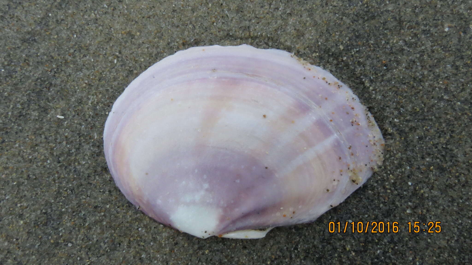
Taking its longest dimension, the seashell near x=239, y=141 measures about 0.055 m.
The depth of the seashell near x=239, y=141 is 0.056 m.
